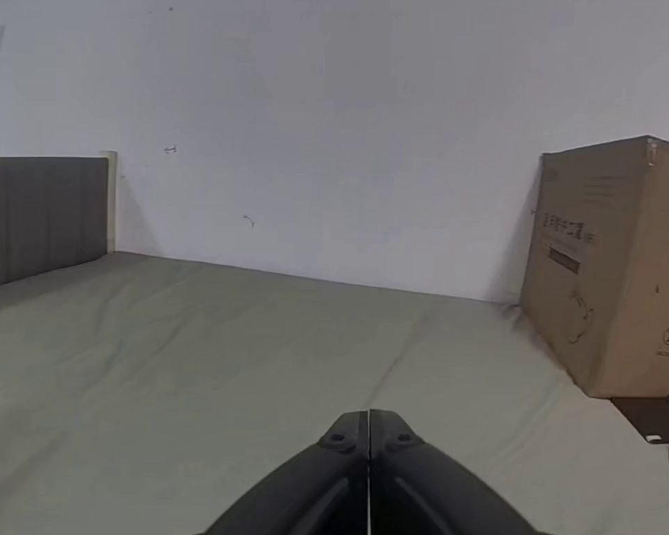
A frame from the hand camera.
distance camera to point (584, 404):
59.5 centimeters
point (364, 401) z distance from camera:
59.5 centimeters
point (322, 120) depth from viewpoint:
120.3 centimeters
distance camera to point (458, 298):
120.0 centimeters
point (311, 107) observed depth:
120.0 centimeters
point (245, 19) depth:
117.2 centimeters
